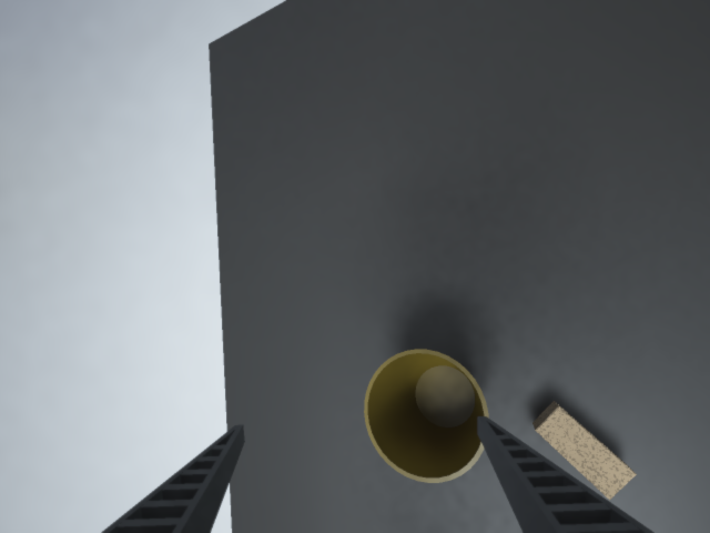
(1) Range to the box at (x=582, y=450)?
(1) 28.3cm
(2) 13.5cm
Solution: 1
(2) What's the camera depth reading for point (x=159, y=90)?
(1) 786.0cm
(2) 398.7cm
(3) 202.3cm
Solution: 3
(3) Which object has the greater depth, point (x=204, y=242) or the cup at (x=425, y=415)?
(1) the cup at (x=425, y=415)
(2) point (x=204, y=242)
Solution: 2
(4) Point (x=306, y=210) — depth?
(1) 47.0cm
(2) 27.3cm
Solution: 1
(5) Estimate the distance between the camera and point (x=281, y=303).
(1) 23.9cm
(2) 12.6cm
(3) 86.6cm
(4) 45.5cm
Solution: 4
(6) Between the box at (x=582, y=450) and the cup at (x=425, y=415), how far is it?
(1) 28.3cm
(2) 13.3cm
Solution: 2
(7) what is distance of point (x=285, y=39) to the camera
(1) 54.8cm
(2) 28.1cm
Solution: 1
(8) Is point (x=412, y=516) nearer than 73cm to the camera or not?
(1) No
(2) Yes
Solution: 2
